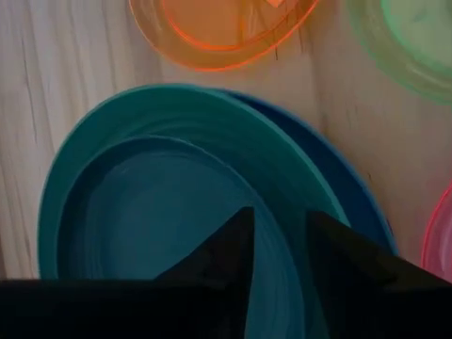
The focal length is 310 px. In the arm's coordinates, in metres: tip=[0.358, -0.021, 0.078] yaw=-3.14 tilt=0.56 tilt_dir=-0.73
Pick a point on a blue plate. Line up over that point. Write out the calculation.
Blue plate: at (354, 179)
Going straight down, the gripper lands at: (333, 205)
Offset right in the image ≈ 0.014 m
Offset up in the image ≈ 0.017 m
Image right, in the arm's axes = (cos(yaw), sin(yaw)) = (cos(-3.14), sin(-3.14)) = (-1.000, -0.002)
Image up, in the arm's axes = (-sin(yaw), cos(yaw)) = (0.002, -1.000)
Move = offset right × image right + offset up × image up = 0.014 × (-1.000, -0.002) + 0.017 × (0.002, -1.000) = (-0.014, -0.017) m
Goal = tip + move = (0.358, -0.021) + (-0.014, -0.017) = (0.344, -0.038) m
Length of the move = √((-0.014)² + (-0.017)²) = 0.022 m
Lined up to begin with (within 0.02 m)? 0.022 ≥ 0.02, so no
